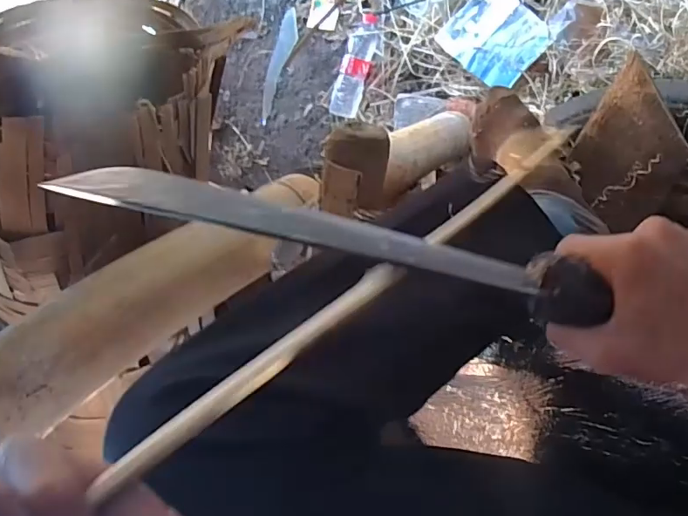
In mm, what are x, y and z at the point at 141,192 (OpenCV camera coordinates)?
(-104, -33, 254)

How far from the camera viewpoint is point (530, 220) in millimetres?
422

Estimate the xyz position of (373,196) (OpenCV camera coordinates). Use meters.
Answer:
(0.028, -0.060, 0.528)

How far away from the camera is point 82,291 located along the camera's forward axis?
1.285 feet

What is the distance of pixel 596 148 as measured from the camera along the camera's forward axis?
0.493 metres

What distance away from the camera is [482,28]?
2.830 feet

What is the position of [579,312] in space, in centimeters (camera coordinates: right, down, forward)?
(11.5, 2.6, 24.4)

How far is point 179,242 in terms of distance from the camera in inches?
18.60

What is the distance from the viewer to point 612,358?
24.2cm

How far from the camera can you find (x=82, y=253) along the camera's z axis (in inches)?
17.68

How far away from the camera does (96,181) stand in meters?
0.253

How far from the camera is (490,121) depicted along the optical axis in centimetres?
55.4
